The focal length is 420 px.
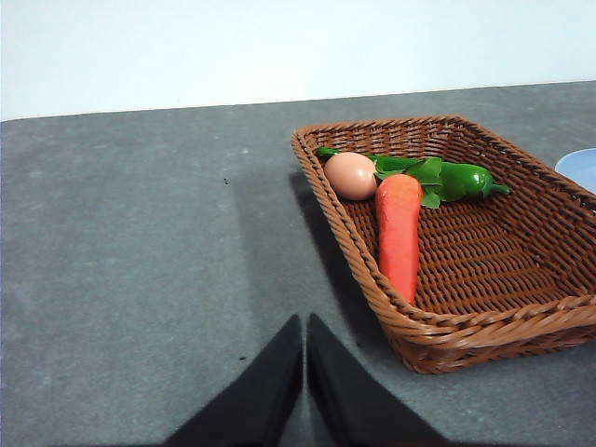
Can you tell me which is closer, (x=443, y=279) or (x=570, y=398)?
(x=570, y=398)

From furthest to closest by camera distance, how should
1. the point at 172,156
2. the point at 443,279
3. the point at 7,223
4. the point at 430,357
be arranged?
the point at 172,156 > the point at 7,223 > the point at 443,279 > the point at 430,357

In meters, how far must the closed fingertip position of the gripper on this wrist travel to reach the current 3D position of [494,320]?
0.122

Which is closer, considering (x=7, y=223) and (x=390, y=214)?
(x=390, y=214)

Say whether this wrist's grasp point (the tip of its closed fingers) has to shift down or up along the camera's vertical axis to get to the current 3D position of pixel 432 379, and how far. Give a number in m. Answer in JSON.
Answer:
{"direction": "down", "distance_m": 0.064}

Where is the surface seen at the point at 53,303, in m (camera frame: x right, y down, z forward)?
(-0.185, 0.058, 0.314)

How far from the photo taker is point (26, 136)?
60.8 centimetres

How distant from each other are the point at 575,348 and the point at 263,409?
0.272m

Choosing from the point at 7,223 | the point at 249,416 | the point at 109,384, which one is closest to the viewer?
the point at 249,416

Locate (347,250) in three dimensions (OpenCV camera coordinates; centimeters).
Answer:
(2.6, 1.6, 25.8)

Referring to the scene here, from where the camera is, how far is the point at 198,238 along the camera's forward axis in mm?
383

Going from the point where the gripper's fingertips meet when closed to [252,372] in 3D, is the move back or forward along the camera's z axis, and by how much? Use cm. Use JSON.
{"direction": "back", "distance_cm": 3.5}

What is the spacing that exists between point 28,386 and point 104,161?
0.339 m

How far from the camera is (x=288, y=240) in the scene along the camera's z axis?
0.379 m

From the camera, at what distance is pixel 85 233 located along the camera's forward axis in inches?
15.47

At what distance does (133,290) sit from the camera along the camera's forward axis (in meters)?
0.325

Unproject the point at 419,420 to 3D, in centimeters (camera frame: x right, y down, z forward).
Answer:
(1.9, 3.3, 7.2)

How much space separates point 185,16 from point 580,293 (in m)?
0.615

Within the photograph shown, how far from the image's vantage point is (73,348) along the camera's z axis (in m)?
0.277

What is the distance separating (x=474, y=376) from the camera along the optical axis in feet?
0.839

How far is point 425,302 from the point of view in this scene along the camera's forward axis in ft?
0.961

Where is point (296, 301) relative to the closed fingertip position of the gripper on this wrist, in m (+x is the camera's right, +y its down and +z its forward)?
(-0.007, 0.028, 0.189)

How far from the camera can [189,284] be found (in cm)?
33.0

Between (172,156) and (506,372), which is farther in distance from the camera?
(172,156)

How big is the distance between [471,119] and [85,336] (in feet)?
1.947

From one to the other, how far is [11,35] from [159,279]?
512 millimetres

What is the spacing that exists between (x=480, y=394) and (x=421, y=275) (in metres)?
0.094
